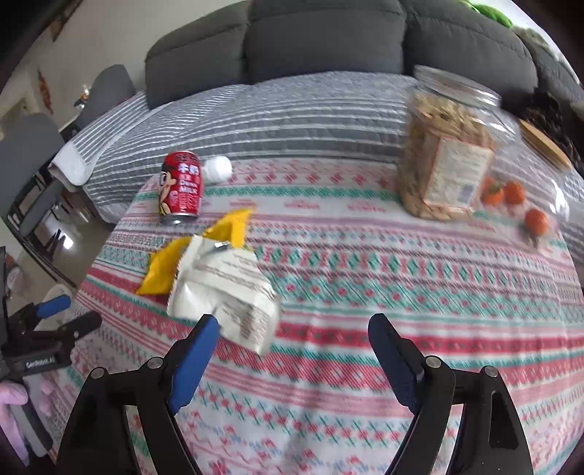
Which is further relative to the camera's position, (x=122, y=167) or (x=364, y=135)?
(x=122, y=167)

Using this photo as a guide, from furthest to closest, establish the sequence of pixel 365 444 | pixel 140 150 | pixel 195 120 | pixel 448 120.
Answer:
pixel 195 120
pixel 140 150
pixel 448 120
pixel 365 444

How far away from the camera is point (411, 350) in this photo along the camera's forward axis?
7.4cm

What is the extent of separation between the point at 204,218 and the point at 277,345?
18.0cm

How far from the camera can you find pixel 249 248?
0.719ft

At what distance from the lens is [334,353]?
0.483ft

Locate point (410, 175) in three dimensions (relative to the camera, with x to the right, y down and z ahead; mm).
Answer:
(123, -86, 203)

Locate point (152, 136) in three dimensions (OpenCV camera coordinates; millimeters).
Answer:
(-351, -300, 419)

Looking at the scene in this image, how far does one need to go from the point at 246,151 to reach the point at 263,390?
1.087ft

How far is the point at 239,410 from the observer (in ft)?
0.43

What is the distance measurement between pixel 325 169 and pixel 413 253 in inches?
6.12

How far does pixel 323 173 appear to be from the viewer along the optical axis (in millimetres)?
268

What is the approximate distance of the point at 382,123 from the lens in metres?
0.26

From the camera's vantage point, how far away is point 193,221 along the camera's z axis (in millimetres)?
262

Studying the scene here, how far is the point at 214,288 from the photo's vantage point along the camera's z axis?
0.17 m

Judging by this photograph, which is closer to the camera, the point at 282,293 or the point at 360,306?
the point at 360,306

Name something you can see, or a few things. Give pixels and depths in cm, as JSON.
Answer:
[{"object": "white snack wrapper", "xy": [222, 288], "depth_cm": 17.2}, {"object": "yellow wrapper", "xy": [164, 268], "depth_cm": 20.6}, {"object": "red drink can", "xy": [181, 186], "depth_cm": 22.5}, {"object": "patterned tablecloth", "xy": [365, 277], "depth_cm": 17.9}, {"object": "small white bottle", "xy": [218, 168], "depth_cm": 27.4}]
